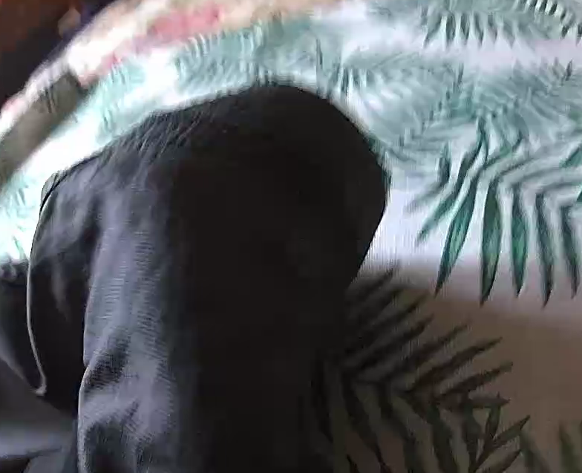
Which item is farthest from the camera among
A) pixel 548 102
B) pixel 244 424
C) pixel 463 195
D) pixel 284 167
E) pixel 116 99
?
pixel 116 99

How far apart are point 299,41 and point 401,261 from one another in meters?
0.270

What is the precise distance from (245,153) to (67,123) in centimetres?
42.2

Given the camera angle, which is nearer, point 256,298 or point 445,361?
point 256,298

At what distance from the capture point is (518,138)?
0.200 m

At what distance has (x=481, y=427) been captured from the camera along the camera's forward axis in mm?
118

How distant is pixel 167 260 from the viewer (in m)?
0.089

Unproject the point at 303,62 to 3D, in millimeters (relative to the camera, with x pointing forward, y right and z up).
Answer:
(339, 15, 135)

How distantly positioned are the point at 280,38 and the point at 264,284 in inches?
13.91

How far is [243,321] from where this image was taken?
0.091 m

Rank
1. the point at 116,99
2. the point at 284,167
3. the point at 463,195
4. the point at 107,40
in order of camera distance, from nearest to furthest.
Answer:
the point at 284,167
the point at 463,195
the point at 116,99
the point at 107,40

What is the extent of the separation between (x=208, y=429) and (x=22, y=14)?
171.4cm

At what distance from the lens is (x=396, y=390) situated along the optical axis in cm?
13.7

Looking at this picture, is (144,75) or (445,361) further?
(144,75)

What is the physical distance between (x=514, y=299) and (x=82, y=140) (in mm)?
382

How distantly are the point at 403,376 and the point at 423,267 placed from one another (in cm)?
4.5

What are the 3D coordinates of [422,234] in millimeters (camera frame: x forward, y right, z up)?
(181, 54, 2)

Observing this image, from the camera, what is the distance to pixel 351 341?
0.508 ft

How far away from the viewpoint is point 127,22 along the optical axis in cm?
77.2

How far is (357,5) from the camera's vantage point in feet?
1.315

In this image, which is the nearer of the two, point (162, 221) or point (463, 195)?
point (162, 221)

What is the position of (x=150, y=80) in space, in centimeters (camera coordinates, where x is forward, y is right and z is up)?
(43.2, -13.5, 16.2)

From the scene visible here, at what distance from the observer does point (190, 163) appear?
98 mm
